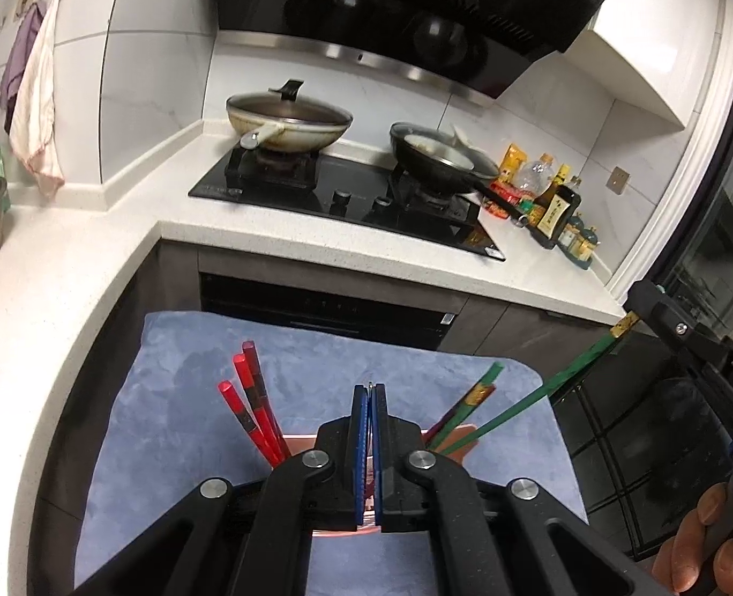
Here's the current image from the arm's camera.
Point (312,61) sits 32.2 in from the camera.
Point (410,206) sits 32.3 in from the camera.
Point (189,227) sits 21.1 in from the camera.
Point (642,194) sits 31.0 in from the camera.
